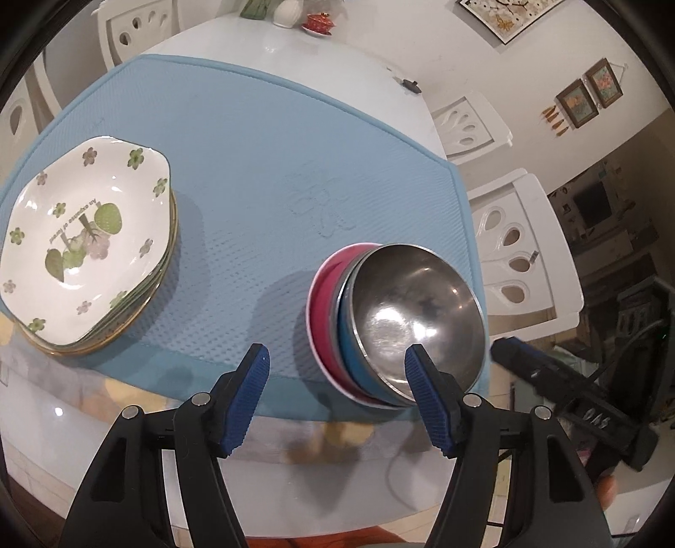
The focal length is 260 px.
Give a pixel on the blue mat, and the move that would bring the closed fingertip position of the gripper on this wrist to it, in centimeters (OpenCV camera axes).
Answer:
(262, 169), offset (-8.4, -16.6, 14.3)

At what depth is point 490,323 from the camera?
448 mm

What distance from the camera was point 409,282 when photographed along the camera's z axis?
19.6 centimetres

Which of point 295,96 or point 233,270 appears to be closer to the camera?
point 233,270

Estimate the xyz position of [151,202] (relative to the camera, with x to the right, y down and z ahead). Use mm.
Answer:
(-151, -66, 167)

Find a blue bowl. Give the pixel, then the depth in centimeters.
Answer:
(350, 350), 14.7 centimeters

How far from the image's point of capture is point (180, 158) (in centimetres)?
23.0

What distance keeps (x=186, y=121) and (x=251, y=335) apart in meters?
0.285

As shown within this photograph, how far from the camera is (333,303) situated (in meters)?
0.157

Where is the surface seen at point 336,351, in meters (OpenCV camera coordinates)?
(0.001, 0.043, 0.155)

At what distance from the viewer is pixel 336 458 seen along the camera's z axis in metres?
0.203

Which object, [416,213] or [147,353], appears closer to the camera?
[147,353]

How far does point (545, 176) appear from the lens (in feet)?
3.423

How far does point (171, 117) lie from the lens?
9.40 inches

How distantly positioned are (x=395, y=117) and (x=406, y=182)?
25.2cm

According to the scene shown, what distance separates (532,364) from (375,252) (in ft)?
0.428

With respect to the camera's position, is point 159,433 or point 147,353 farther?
point 147,353

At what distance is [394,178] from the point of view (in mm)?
378

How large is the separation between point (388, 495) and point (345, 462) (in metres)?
0.079
